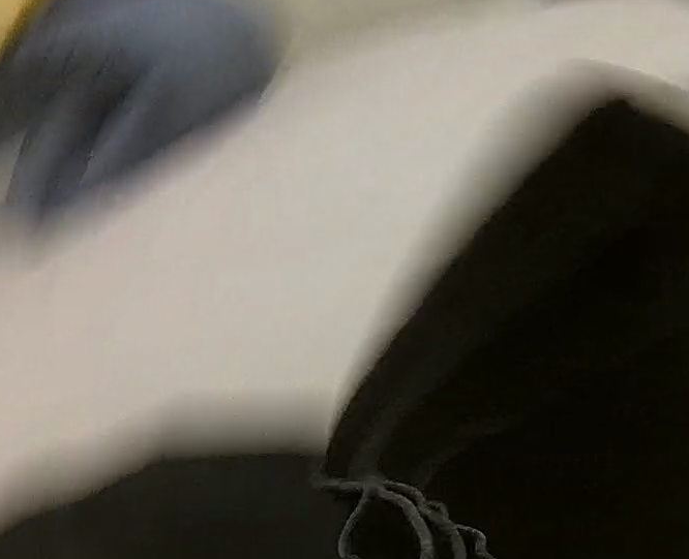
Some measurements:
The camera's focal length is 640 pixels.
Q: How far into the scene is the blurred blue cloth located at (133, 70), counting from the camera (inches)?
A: 40.2 in
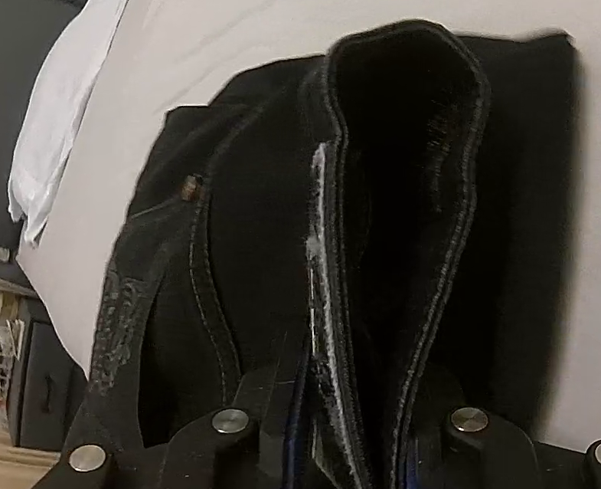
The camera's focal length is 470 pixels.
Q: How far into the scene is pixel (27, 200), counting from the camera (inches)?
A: 45.1 in
